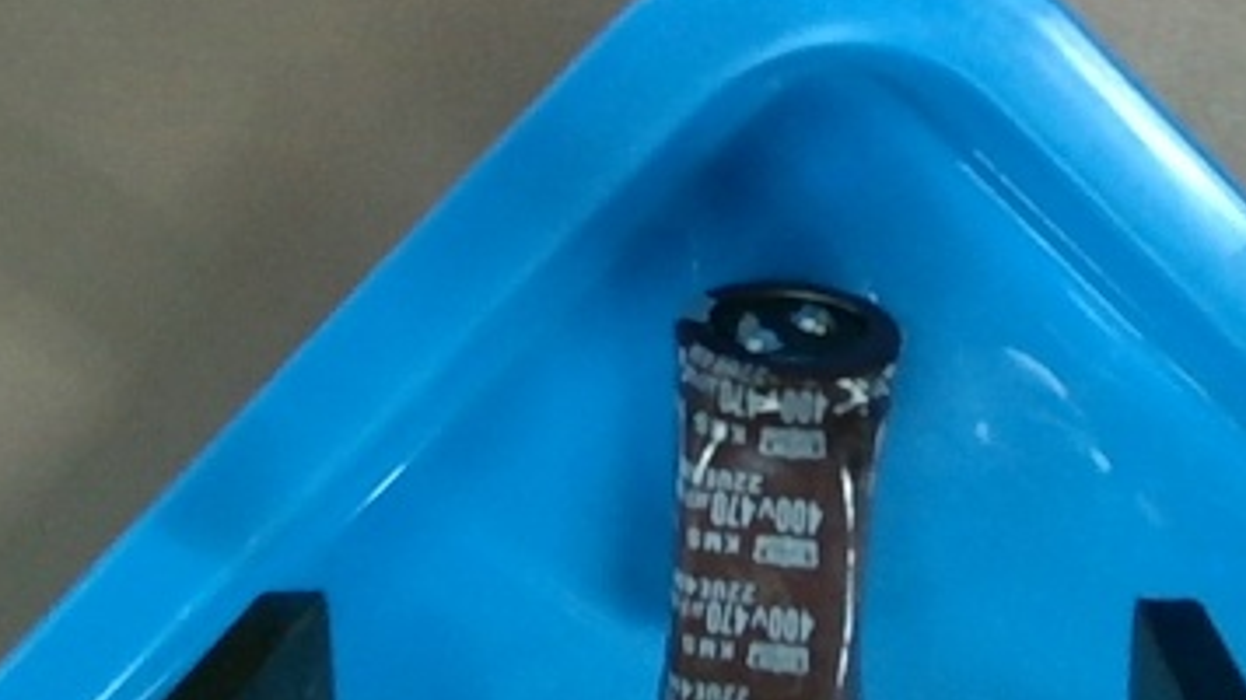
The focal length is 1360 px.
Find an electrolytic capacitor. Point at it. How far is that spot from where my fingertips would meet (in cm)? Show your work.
Where the fingertips would meet: at (731, 671), depth: about 16.4 cm
Electrolytic capacitor: at (775, 530), depth: about 17.1 cm
Forward = object depth - fingertip depth = 17.1 - 16.4 = 0.7 cm
Right of the fingertips: about 0.5 cm
Down from the fingertips: about -1.5 cm
Straight-line distance = sqrt(forward^2 + right^2 + down^2) = sqrt(0.7^2 + 0.5^2 + (-1.5)^2) = 1.7 cm
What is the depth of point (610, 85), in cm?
15.0
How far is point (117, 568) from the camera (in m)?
0.166
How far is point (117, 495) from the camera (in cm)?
19.8
